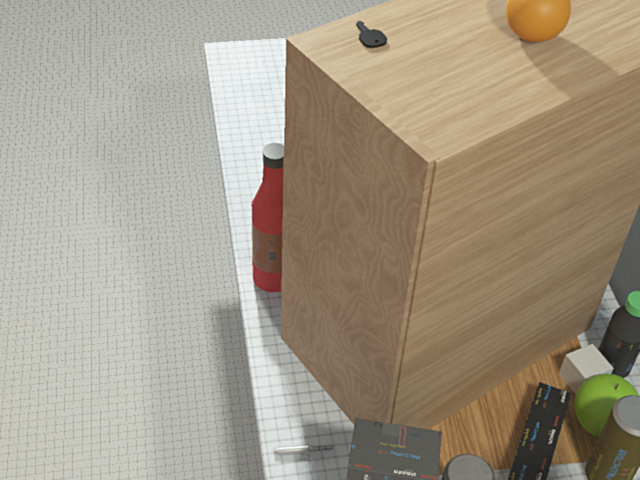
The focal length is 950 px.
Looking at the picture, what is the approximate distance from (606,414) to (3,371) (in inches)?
55.68

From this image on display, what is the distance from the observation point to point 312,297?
3.638ft

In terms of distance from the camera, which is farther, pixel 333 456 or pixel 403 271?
pixel 333 456

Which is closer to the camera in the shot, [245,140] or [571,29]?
[571,29]

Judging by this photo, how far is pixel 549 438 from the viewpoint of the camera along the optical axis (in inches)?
43.97

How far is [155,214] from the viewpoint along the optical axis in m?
2.433

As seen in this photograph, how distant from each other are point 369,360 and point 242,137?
59.2cm

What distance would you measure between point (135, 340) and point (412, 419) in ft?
3.832

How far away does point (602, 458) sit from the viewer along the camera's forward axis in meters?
1.072

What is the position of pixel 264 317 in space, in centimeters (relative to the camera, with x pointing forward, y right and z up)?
(127.2, -7.4, -10.4)

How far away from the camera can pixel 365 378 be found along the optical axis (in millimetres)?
1077

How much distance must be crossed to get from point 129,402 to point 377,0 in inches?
67.96

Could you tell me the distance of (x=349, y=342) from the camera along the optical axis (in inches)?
42.26

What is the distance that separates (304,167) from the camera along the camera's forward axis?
990 mm

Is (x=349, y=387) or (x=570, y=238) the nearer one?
(x=570, y=238)

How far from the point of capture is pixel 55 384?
2061mm

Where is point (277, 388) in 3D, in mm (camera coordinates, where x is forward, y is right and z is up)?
(1194, -54, -187)
